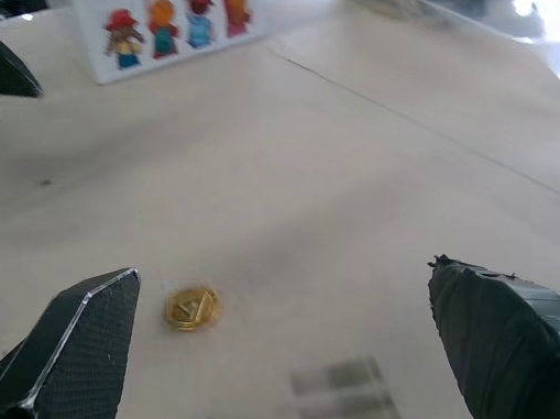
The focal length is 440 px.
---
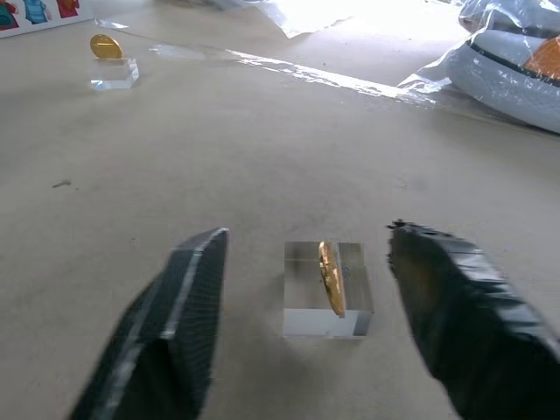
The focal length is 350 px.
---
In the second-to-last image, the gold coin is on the left.
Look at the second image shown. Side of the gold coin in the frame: left.
